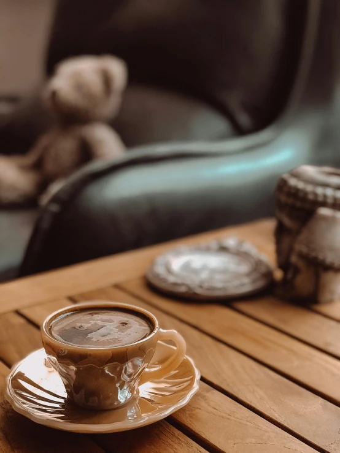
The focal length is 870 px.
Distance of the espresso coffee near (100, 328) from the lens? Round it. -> 56 cm
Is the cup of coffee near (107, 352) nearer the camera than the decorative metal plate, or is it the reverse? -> the cup of coffee
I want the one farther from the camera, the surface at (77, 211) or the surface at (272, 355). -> the surface at (77, 211)
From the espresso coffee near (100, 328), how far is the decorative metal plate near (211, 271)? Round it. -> 25 cm
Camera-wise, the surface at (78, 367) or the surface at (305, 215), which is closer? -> the surface at (78, 367)
